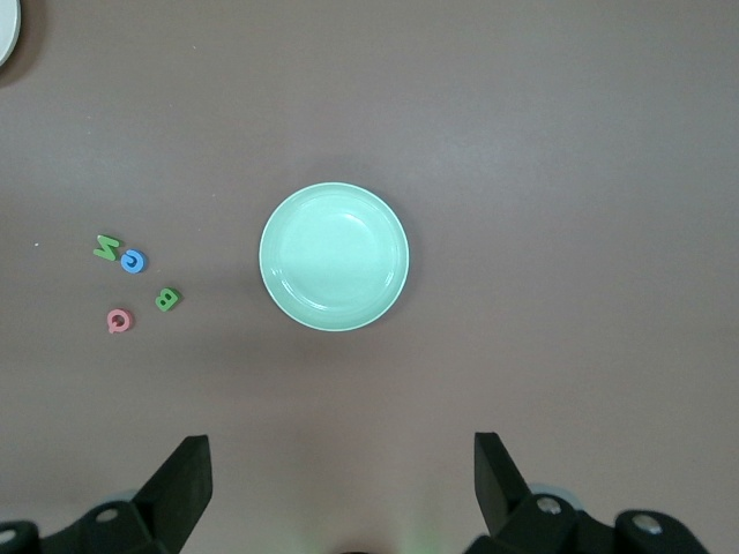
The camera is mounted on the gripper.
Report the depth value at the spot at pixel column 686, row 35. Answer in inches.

22.0

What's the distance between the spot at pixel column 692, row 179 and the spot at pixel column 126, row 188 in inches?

30.0

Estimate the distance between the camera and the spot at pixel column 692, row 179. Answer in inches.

23.1

